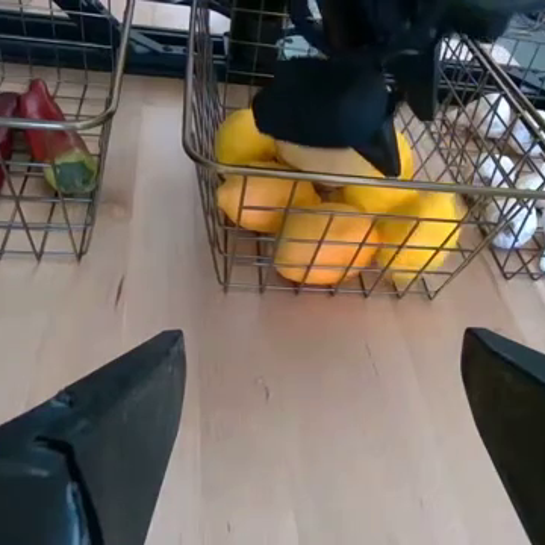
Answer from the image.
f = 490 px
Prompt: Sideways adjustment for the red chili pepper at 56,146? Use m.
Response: Estimate: 0.17 m to the left.

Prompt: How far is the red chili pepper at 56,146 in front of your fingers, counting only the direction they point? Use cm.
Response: Close to 27 cm.

